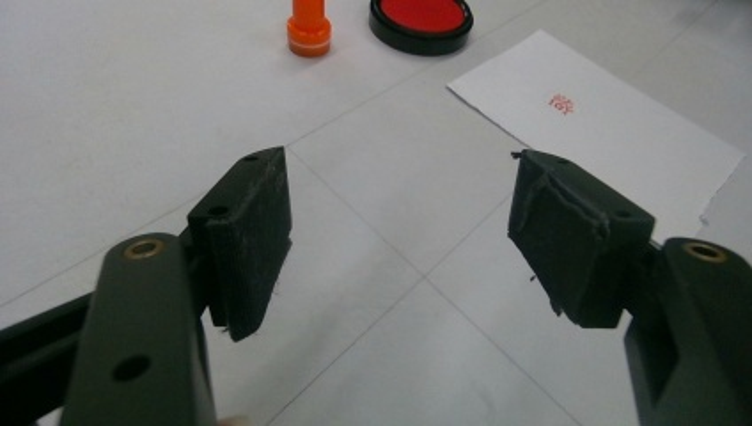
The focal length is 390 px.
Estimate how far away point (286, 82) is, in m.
0.213
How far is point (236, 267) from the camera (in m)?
0.078
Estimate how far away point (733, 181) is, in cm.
21.2
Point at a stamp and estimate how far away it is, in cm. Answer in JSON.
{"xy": [307, 29], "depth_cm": 21.8}
